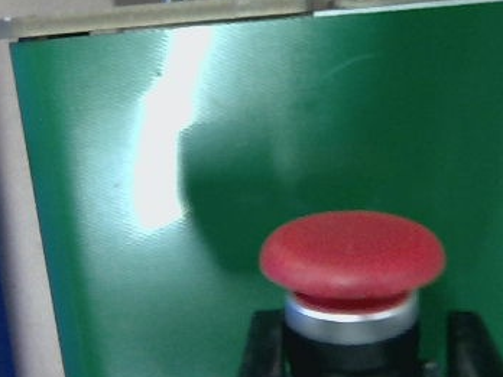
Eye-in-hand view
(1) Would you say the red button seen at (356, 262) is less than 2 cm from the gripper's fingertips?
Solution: no
